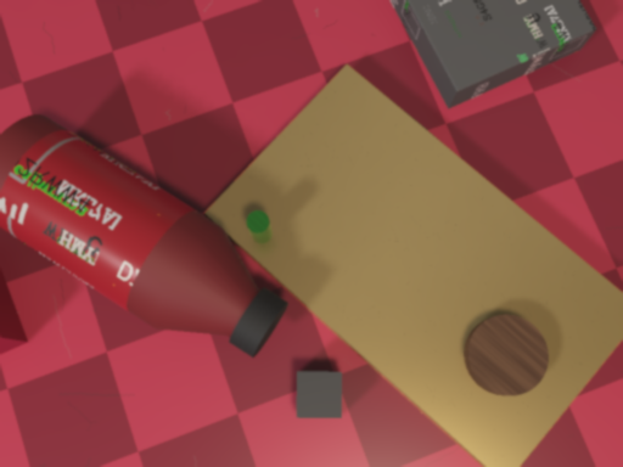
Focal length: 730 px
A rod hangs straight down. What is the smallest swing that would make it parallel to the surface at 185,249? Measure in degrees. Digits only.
73
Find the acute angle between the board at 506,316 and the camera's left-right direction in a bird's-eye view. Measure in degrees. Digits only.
42
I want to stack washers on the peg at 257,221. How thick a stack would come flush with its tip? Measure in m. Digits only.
0.025
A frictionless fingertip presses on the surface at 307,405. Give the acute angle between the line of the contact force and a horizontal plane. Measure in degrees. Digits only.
90
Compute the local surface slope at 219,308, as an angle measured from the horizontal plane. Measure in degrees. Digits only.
31
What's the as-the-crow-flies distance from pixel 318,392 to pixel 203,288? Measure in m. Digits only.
0.073
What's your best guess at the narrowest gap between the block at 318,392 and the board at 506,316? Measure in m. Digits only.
0.012
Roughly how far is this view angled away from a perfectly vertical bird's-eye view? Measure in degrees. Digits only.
12
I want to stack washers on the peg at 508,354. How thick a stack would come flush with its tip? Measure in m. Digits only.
0.010
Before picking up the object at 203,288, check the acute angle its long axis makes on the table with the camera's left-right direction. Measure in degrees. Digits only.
32
